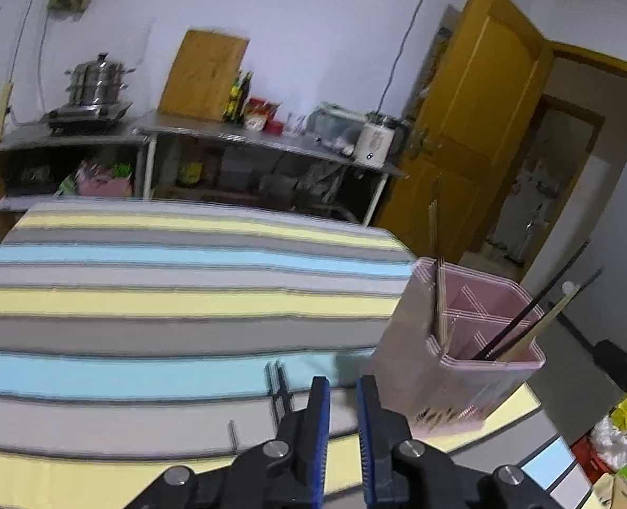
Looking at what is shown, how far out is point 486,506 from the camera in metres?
0.05

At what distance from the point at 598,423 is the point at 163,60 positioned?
2338 millimetres

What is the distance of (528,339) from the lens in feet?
0.67

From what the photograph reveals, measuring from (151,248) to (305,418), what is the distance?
39.6cm

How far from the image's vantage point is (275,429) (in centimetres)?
23.5

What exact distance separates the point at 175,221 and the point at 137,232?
0.241 ft

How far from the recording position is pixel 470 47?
121.4 cm

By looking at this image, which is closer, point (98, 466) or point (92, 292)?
point (98, 466)

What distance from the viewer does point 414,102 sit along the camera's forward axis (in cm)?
169.4

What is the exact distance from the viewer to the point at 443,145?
4.920 ft

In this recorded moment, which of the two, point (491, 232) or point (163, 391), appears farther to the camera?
point (491, 232)

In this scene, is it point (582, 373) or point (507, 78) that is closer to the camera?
point (582, 373)

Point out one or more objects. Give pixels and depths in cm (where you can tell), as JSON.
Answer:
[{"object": "pink divided utensil holder", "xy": [456, 356]}, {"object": "striped tablecloth", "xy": [136, 309], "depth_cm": 30.4}]

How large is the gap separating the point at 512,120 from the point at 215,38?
163.8cm

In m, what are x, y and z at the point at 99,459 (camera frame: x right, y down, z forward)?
(-0.162, 0.138, 0.161)

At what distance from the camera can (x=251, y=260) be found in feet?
1.49

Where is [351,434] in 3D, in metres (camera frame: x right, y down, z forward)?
(0.032, 0.155, 0.249)

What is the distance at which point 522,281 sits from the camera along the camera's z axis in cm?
263.4
